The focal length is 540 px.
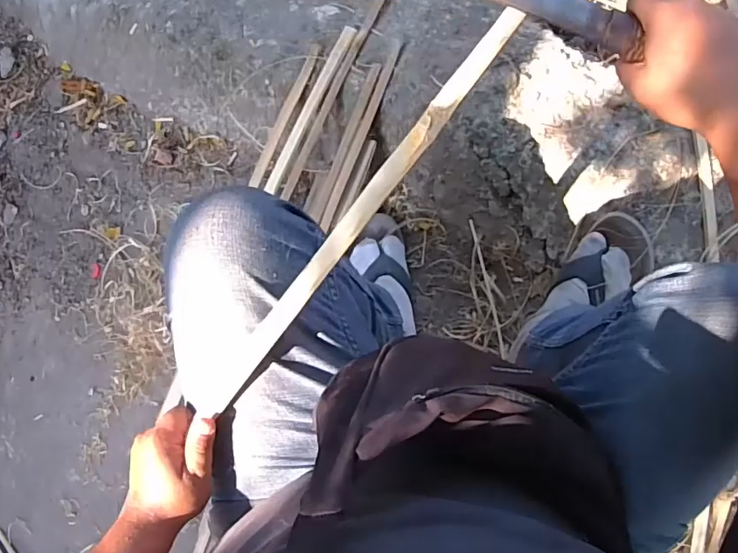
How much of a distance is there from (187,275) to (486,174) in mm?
492

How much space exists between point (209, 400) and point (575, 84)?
65.3 cm

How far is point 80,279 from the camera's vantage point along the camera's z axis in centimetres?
89.0

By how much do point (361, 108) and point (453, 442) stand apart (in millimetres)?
553

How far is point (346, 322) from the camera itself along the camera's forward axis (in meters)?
0.477

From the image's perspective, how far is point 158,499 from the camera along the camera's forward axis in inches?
15.74

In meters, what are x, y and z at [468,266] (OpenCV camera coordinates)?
(0.150, -0.013, 0.808)

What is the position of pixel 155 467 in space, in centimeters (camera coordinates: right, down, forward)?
(-17.9, 16.7, 41.1)

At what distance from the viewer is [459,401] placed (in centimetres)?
30.6

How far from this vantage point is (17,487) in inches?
33.07

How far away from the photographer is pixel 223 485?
0.449 metres

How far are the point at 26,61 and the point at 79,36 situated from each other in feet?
0.571

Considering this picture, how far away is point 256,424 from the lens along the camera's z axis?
0.430 meters

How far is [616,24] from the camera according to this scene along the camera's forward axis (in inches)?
12.68

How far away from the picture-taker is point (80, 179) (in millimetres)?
932

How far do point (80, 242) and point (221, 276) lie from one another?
0.643m

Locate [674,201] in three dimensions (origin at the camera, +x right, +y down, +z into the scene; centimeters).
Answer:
(43.4, -9.4, 67.1)

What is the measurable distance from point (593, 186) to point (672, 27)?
1.423 feet
